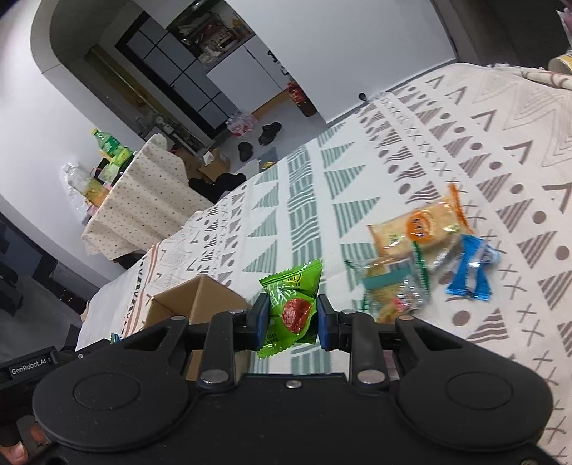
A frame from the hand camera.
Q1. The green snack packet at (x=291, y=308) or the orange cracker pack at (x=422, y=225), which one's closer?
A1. the green snack packet

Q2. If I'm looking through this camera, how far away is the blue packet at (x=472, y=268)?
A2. 7.5 in

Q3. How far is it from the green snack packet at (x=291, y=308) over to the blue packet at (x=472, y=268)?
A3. 6.6 in

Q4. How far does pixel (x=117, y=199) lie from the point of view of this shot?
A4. 31.9 in

